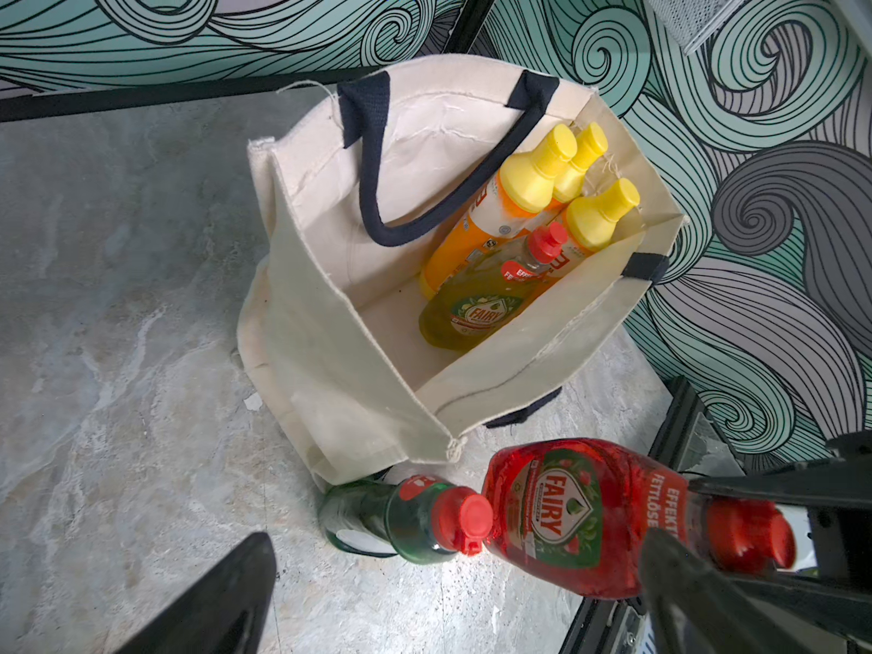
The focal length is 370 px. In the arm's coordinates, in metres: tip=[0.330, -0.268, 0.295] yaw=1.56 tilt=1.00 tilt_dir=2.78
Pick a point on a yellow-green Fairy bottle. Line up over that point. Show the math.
Yellow-green Fairy bottle: at (478, 306)
Going straight down, the gripper lands at: (304, 528)
Error right in the picture ≈ 0.126 m
Error up in the picture ≈ 0.193 m
Picture right, in the arm's axes = (cos(yaw), sin(yaw)) = (cos(1.56), sin(1.56)) = (0.011, 1.000)
Picture up, in the arm's axes = (-sin(yaw), cos(yaw)) = (-1.000, 0.011)
Move = error right × picture right + error up × picture up = 0.126 × (0.011, 1.000) + 0.193 × (-1.000, 0.011) = (-0.192, 0.128) m
Target = tip + move = (0.330, -0.268) + (-0.192, 0.128) = (0.138, -0.140) m
Length of the move = √((-0.192)² + 0.128²) = 0.231 m
Lined up to begin with (within 0.02 m)? 0.231 ≥ 0.02, so no
